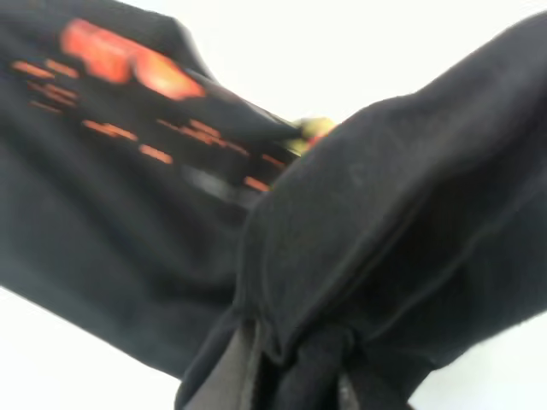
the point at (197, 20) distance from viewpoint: 29.6 cm
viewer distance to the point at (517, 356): 27.2 cm
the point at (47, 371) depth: 28.1 cm
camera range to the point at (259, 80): 29.3 cm
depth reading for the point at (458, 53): 28.6 cm
